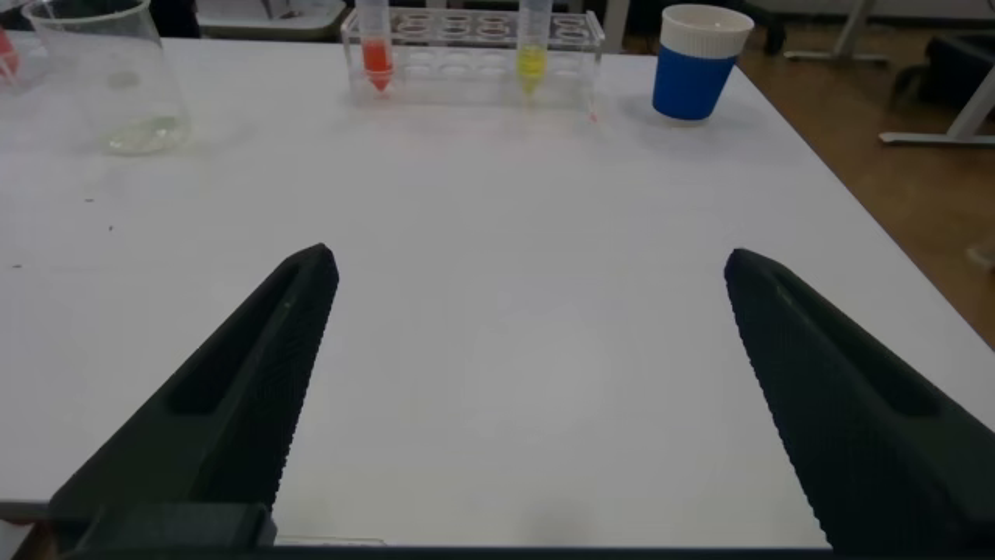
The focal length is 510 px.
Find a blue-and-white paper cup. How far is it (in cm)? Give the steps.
Position in the image: (706, 30)
Edge pixels: (657, 58), (731, 66)
Apparent size = √((731 − 657)² + (66 − 58)²) = 74 px
Physical size ≈ 6.5 cm
Distance = focal length × physical size ÷ apparent size = 510 × 6.5 ÷ 74 = 44.8 cm
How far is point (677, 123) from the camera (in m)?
0.490
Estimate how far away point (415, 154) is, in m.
0.437
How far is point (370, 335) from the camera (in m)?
0.291
